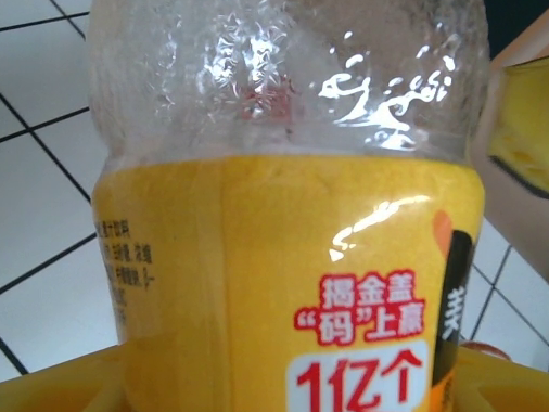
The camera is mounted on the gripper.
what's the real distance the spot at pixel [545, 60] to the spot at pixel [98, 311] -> 285 mm.
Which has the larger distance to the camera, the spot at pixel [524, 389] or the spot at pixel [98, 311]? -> The spot at pixel [98, 311].
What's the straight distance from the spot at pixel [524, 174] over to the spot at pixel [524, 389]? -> 113 mm.
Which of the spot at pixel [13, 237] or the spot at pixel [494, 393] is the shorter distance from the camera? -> The spot at pixel [494, 393].
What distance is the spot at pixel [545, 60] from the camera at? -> 142 mm.
